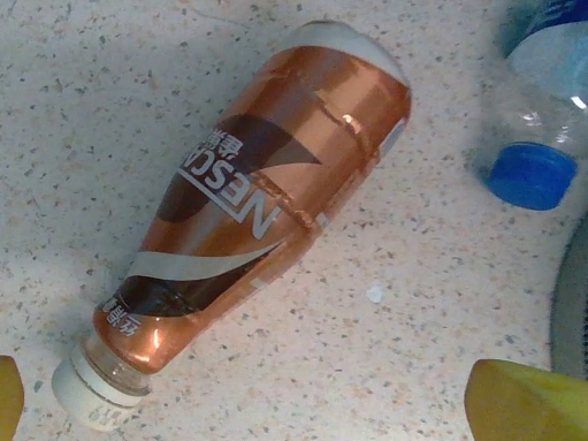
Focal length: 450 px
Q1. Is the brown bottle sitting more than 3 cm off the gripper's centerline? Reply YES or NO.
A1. NO

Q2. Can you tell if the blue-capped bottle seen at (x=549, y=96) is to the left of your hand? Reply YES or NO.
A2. NO

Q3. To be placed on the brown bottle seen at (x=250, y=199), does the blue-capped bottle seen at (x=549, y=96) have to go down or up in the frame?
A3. down

